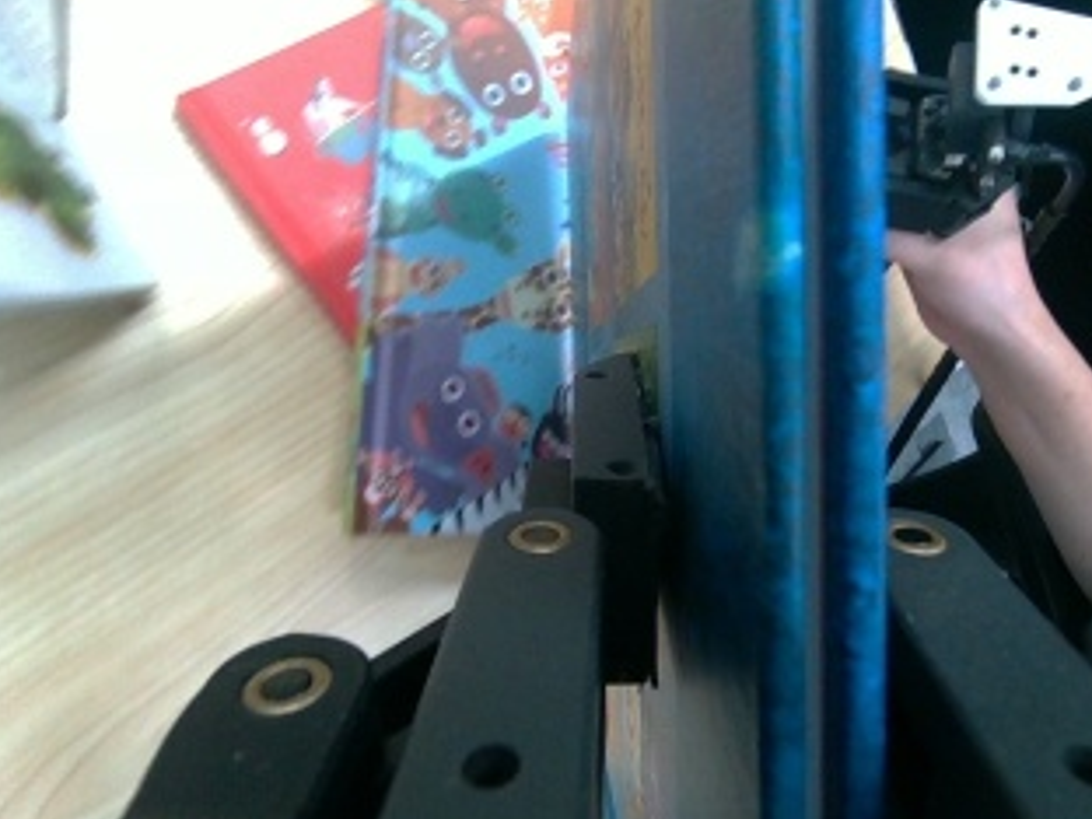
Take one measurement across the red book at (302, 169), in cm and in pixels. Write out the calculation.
Actual size ≈ 5.7 cm
Endpoints: (211, 164), (372, 173)
Size in pixels = √((372 − 211)² + (173 − 164)²) = 161 px
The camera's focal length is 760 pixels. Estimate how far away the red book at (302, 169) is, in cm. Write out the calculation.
Distance = focal length × actual size / size in pixels = 760 × 5.7 / 161 = 26.9 cm
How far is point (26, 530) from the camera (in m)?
0.245
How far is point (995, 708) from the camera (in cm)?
5.4
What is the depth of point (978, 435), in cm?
51.2
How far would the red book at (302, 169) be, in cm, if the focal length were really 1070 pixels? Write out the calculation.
Distance = focal length × actual size / size in pixels = 1070 × 5.7 / 161 = 37.9 cm
